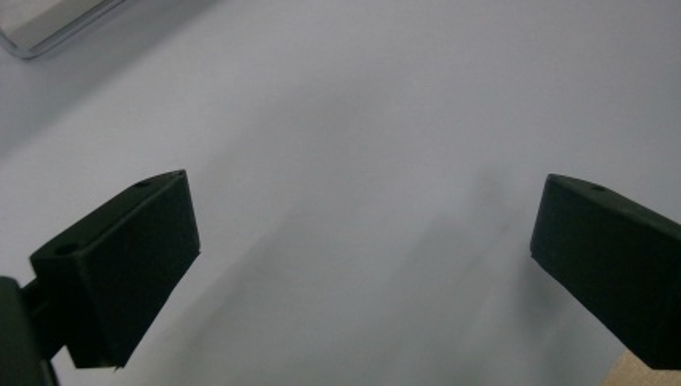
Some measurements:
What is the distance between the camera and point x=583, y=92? Approximately 132 millimeters
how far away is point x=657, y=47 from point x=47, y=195 Approximately 249 millimeters
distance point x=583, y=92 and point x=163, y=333 Approximately 174 millimeters
